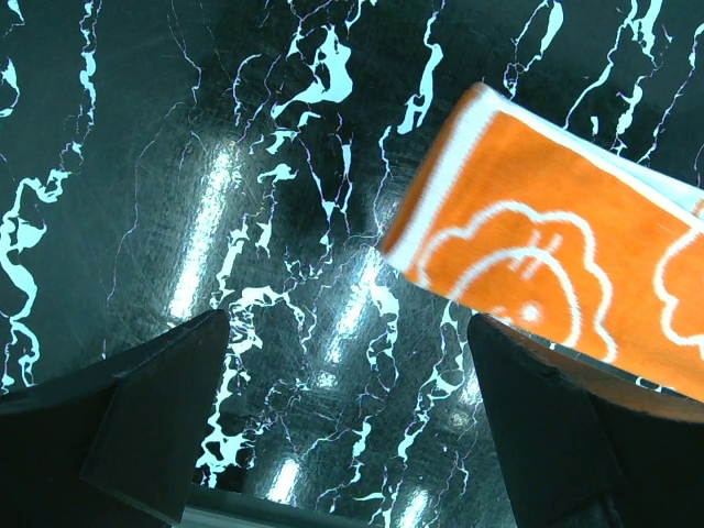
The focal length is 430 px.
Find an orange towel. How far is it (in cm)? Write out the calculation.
Pixel: (526, 224)
Endpoints: (537, 333), (622, 158)
Size in the image = √((622 - 537)² + (333 - 158)²) = 195 px
Actual size ≈ 12.2 cm
Depth = focal length × actual size / size in the image = 430 × 12.2 / 195 = 26.9 cm
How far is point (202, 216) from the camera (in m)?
0.25
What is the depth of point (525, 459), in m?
0.10
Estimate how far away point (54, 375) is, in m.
0.27
